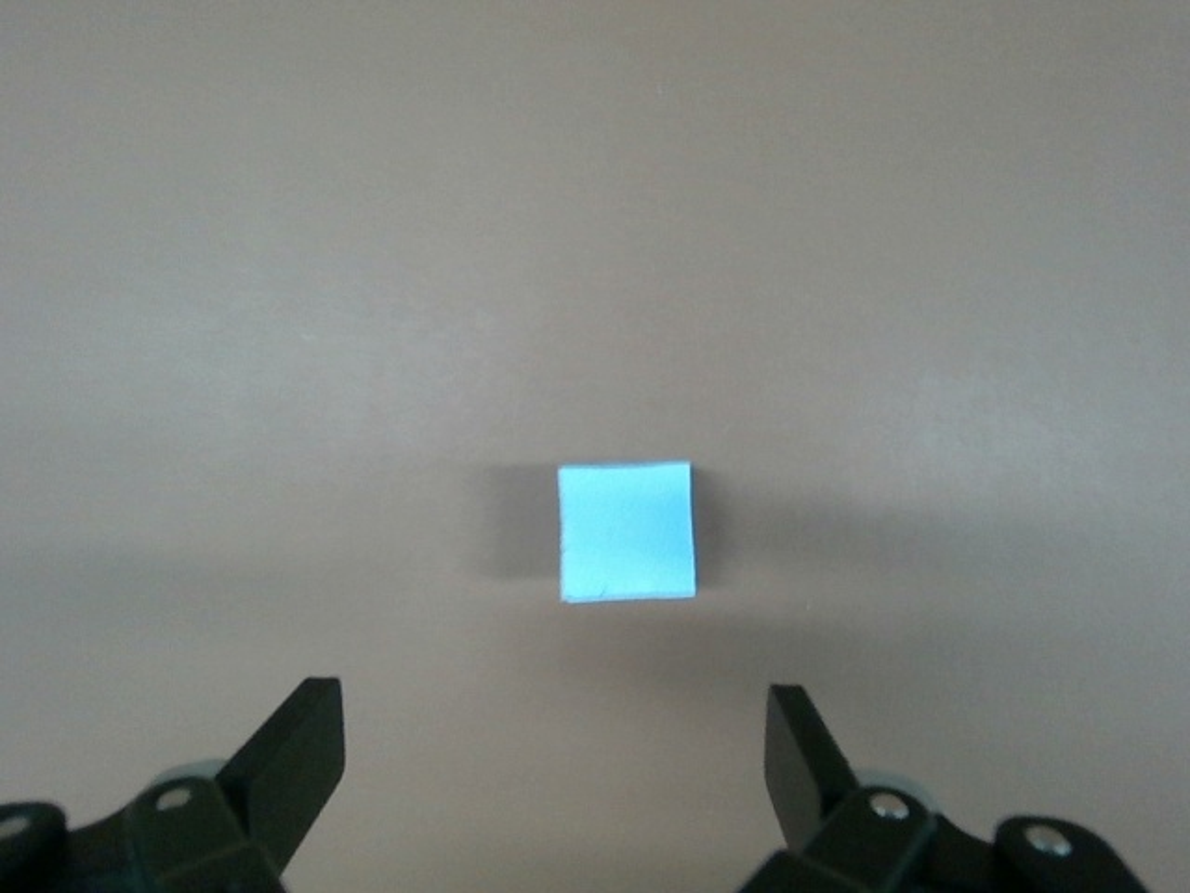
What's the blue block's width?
5.6 cm
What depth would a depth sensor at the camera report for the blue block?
30.7 cm
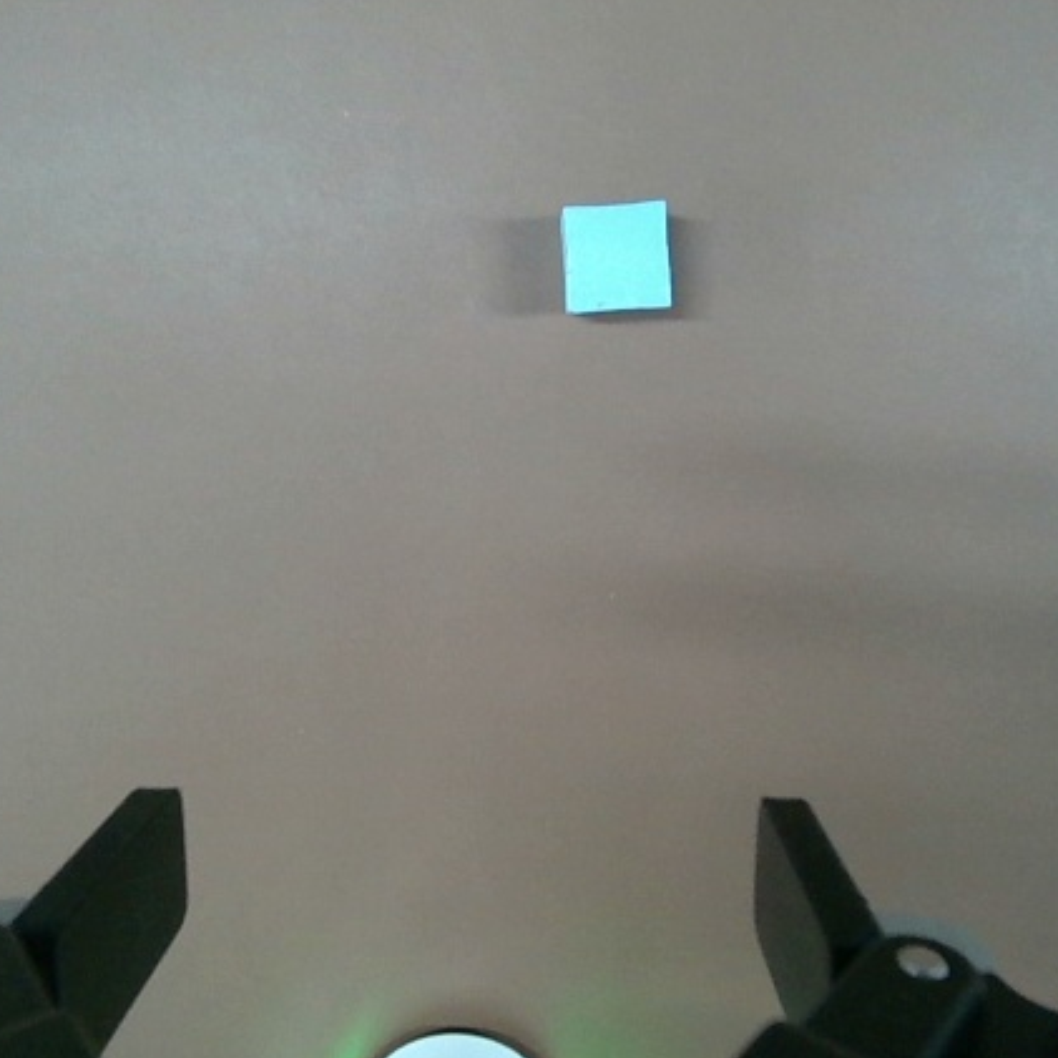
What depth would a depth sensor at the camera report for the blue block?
54.7 cm
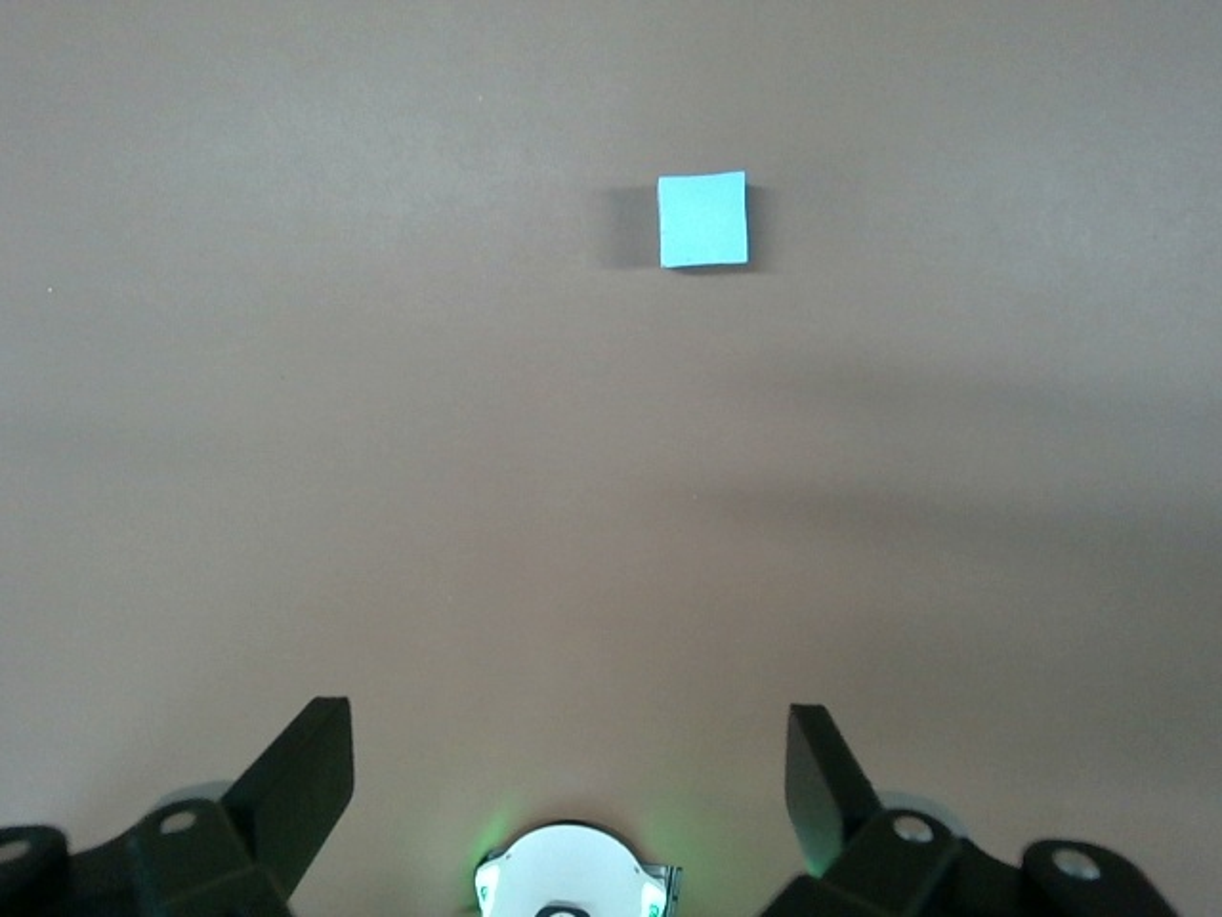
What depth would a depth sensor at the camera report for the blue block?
49.7 cm
